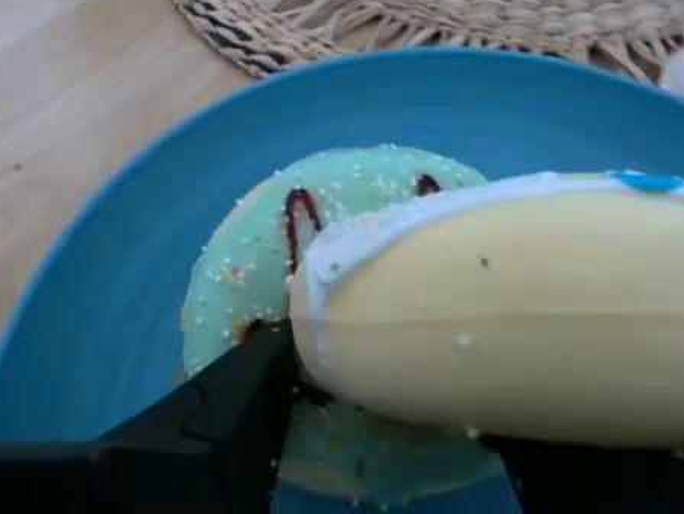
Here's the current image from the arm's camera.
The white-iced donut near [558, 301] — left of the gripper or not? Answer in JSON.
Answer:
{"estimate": false}
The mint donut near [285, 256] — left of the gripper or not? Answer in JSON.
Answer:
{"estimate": true}
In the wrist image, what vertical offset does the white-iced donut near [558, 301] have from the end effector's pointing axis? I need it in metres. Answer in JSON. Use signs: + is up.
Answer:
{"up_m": 0.031}
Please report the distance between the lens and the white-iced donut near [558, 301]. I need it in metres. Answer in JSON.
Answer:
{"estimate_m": 0.054}
